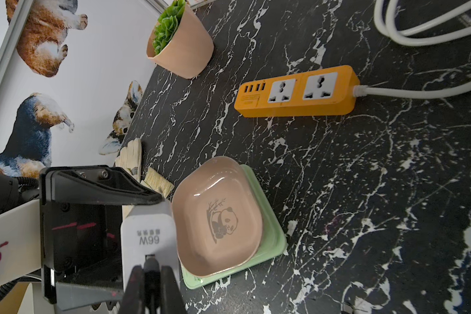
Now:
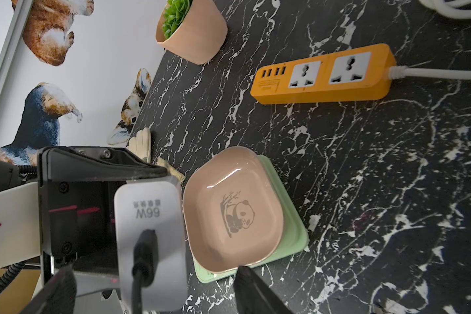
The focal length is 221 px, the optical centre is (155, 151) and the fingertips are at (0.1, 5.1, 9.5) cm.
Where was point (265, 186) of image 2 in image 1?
[247, 194]
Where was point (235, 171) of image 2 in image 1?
[220, 180]
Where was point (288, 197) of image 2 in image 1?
[268, 205]
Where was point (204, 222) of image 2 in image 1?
[191, 229]
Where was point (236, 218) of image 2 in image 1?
[221, 224]
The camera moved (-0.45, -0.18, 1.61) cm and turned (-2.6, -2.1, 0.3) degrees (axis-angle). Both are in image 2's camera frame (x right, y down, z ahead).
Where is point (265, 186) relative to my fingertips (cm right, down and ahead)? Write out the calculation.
Match in image 1: (247, 194)
Lens distortion: small
Corrected for the turn = (247, 194) rotated by (2.6, 2.1, -0.3) degrees = (256, 184)
Disparity in x = 256 - 265 = -9 px, too small to triangulate
Depth by eye ≈ 28.2 cm
Right of the camera ≈ 14.1 cm
Down from the camera ≈ 4.2 cm
From the fingertips = (right, down, depth) - fingertips = (14.1, 4.2, 28.2) - (0.1, 5.1, 9.5) = (14.0, -0.9, 18.7) cm
Would the fingertips close on that exact spot? no
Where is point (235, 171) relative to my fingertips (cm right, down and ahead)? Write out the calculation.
Match in image 1: (220, 180)
Lens distortion: small
Corrected for the turn = (220, 180) rotated by (2.6, 2.1, -0.3) degrees = (229, 170)
Disparity in x = 229 - 235 = -6 px, too small to triangulate
Depth by eye ≈ 32.8 cm
Right of the camera ≈ 11.9 cm
Down from the camera ≈ 2.8 cm
From the fingertips = (right, down, depth) - fingertips = (11.9, 2.8, 32.8) - (0.1, 5.1, 9.5) = (11.8, -2.3, 23.3) cm
Would the fingertips close on that exact spot? no
